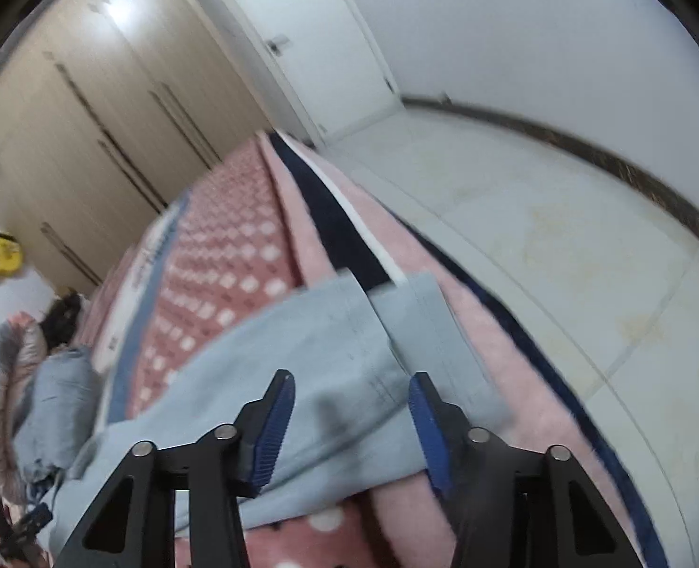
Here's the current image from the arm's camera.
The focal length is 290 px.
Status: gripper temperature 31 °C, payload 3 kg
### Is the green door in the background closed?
The door is white, not green; it looks closed.

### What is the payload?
The payload is 3 kg.

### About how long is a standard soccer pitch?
A standard soccer pitch is about 105 metres long.

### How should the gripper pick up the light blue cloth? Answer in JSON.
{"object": "light blue cloth", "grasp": "pinch a folded edge", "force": "gentle", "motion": "lift slowly"}

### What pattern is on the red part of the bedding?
Rows of whitish dots

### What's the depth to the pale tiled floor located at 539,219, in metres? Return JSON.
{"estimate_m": 0.85}

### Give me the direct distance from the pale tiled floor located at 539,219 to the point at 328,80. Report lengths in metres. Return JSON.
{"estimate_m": 1.98}

